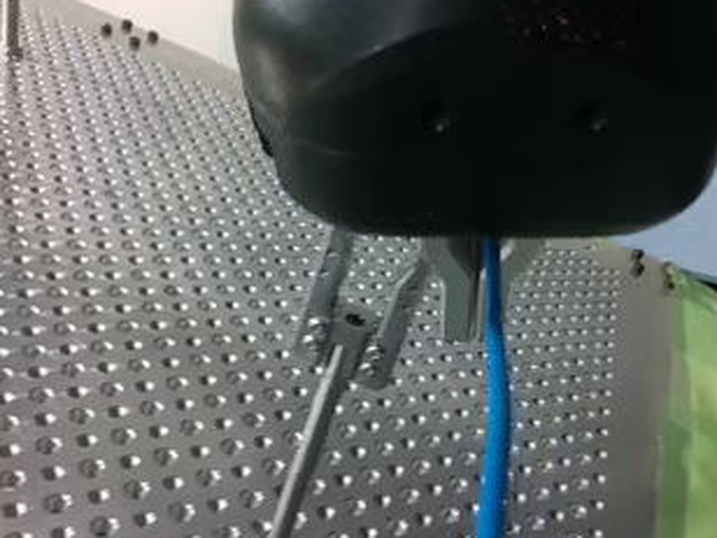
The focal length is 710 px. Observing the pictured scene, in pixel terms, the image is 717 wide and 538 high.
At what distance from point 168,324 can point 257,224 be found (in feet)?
0.42

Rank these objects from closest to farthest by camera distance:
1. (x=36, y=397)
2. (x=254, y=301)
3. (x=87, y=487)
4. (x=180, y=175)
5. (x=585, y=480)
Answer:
(x=87, y=487), (x=36, y=397), (x=585, y=480), (x=254, y=301), (x=180, y=175)

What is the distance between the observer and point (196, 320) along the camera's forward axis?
1.258 feet

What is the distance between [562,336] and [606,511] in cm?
14.9

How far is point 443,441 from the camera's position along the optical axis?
1.172ft

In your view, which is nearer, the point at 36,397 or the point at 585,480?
the point at 36,397

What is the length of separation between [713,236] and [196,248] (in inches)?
19.64

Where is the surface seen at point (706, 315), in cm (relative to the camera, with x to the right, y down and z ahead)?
(29.1, 3.9, 57.1)

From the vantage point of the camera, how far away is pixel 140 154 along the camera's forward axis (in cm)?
51.6

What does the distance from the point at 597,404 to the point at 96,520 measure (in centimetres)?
28.6

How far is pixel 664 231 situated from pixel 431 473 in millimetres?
444

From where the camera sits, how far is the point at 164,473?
0.975 ft

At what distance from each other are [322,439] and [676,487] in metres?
0.24

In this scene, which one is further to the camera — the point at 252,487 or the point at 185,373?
the point at 185,373

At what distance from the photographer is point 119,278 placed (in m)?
0.40

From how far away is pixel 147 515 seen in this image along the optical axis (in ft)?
0.92

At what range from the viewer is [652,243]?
0.65 meters

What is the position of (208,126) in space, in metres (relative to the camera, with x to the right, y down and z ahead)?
(-0.120, -0.114, 0.585)

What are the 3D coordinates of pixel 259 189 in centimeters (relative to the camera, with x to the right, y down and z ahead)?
(-7.1, -5.7, 52.4)

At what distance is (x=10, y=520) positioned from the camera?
0.865 ft

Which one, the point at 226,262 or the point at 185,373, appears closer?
the point at 185,373

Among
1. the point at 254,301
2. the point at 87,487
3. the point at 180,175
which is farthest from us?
the point at 180,175

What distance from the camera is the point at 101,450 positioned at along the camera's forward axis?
29.9cm
